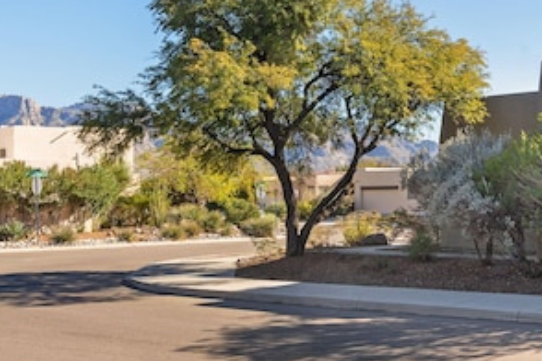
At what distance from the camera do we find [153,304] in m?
15.4

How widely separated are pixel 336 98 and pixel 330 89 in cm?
73

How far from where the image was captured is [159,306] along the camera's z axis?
1516 centimetres

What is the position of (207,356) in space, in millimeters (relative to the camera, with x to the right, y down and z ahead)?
(-718, 1995, 10286)

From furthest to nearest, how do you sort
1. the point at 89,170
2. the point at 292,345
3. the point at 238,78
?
the point at 89,170 > the point at 238,78 > the point at 292,345

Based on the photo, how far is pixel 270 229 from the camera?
36405 mm

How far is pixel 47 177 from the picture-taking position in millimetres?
41465

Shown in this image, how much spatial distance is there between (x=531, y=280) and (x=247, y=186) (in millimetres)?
35766

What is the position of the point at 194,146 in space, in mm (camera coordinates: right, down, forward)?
(-1726, -784, 19973)

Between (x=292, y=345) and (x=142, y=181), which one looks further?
(x=142, y=181)

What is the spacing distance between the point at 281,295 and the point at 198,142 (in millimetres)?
5450

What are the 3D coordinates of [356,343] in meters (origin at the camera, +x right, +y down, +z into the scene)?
(1.06, 1.99, 10.93)

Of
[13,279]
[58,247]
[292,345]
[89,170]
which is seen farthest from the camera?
[89,170]

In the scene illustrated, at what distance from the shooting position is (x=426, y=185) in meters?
16.8

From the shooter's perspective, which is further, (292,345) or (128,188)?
(128,188)

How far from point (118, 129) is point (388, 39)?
6.24 metres

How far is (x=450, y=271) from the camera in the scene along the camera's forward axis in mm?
16775

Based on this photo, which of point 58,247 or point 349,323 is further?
point 58,247

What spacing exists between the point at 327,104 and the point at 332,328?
8090 mm

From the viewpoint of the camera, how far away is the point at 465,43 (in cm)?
1866

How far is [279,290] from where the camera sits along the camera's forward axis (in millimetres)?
16157

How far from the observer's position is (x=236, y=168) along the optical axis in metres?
21.1

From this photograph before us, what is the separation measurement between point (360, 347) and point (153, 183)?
36.6m
